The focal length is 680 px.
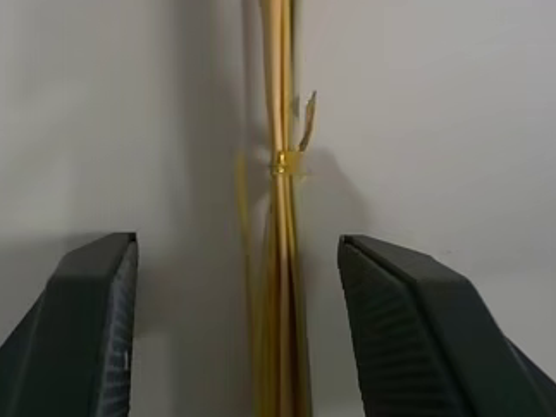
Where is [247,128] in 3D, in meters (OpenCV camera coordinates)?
(-0.005, -0.013, 0.108)

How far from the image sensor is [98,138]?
10.5cm

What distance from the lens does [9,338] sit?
0.072m

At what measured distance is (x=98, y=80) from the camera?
0.106 metres

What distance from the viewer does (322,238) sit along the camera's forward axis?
0.107m

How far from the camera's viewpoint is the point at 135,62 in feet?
0.353

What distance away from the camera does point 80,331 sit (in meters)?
0.071

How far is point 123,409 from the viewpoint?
3.46 inches

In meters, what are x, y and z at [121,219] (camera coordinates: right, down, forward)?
(-0.024, 0.002, 0.103)

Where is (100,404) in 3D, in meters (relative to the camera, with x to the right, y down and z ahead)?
(-0.018, 0.019, 0.066)

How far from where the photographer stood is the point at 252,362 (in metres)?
0.101

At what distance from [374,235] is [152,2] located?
52 millimetres

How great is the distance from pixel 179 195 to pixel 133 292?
0.056 ft

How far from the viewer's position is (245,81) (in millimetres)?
110

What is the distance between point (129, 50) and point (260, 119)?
0.078 feet

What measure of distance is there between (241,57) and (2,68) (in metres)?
0.039

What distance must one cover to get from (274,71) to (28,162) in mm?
41
